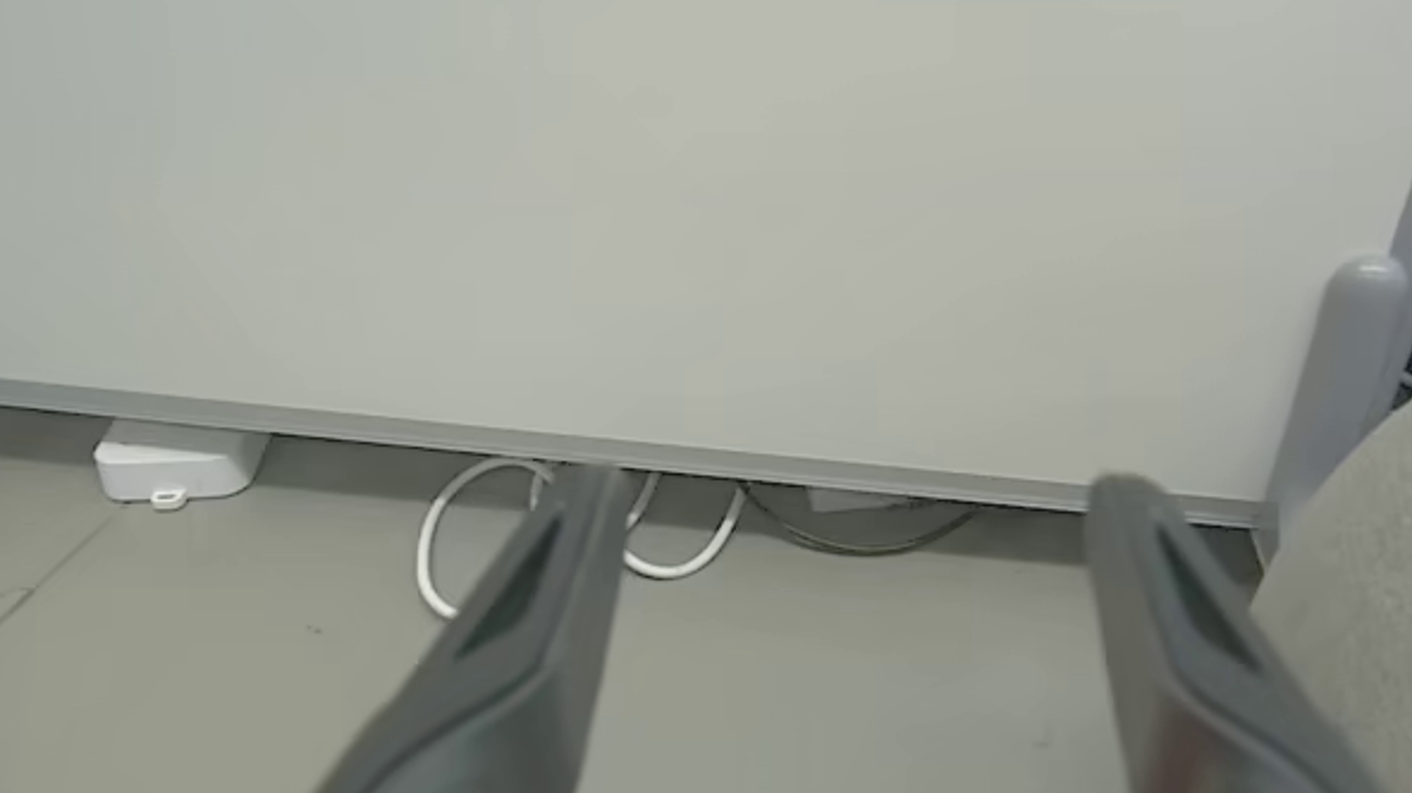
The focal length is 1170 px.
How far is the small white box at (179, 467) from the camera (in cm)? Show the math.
Actual size ≈ 9.6 cm
Endpoints: (97, 460), (252, 475)
Apparent size = √((252 - 97)² + (475 - 460)²) = 156 px
Distance from the camera = focal length × actual size / apparent size = 1170 × 9.6 / 156 = 72.0 cm
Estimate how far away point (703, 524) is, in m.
0.766
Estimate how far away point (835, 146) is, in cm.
58.8
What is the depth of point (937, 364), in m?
0.655
